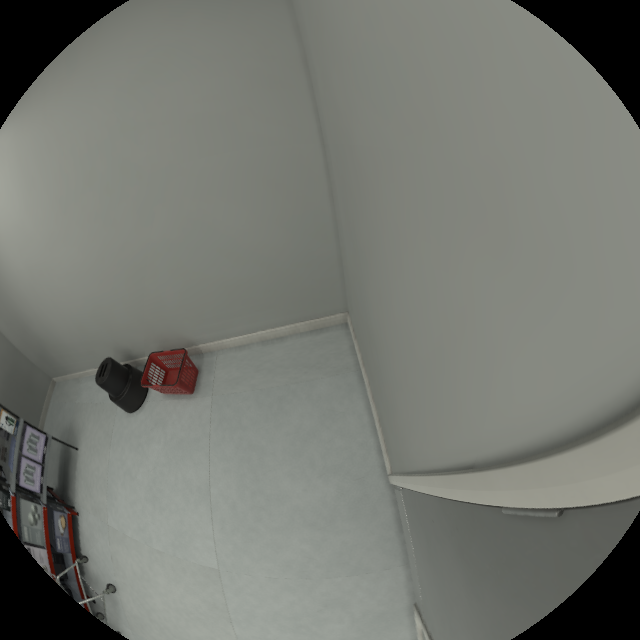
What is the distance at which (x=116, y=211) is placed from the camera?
0.70 m

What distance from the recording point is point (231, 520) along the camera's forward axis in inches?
32.68

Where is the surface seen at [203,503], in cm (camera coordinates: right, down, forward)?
(-69.7, 109.7, 89.5)

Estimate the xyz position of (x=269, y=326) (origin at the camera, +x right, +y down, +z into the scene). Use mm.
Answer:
(-349, 45, 1525)

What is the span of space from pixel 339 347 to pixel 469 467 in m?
1.26

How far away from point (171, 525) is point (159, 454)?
0.53 meters

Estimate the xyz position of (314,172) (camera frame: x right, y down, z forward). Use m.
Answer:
(-0.023, -0.630, 0.817)

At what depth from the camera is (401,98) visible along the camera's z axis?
0.534ft

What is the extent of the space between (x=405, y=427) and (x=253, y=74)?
4.289 feet

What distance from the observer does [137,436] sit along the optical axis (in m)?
1.20

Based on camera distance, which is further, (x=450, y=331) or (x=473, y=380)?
(x=450, y=331)

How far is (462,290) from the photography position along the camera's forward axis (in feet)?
0.67

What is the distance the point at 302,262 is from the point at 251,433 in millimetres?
1033

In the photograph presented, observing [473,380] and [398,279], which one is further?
[398,279]

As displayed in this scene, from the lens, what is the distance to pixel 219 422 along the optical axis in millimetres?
1244

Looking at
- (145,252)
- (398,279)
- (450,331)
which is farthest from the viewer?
(145,252)

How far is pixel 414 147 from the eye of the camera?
0.642 ft

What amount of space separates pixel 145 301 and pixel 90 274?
1.544 feet

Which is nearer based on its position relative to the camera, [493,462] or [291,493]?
[493,462]

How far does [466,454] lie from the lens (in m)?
0.22

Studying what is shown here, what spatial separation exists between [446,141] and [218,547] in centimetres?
171.7

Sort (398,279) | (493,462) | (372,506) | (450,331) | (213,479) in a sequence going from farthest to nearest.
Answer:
(213,479) > (372,506) > (398,279) > (450,331) > (493,462)

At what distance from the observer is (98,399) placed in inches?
57.60
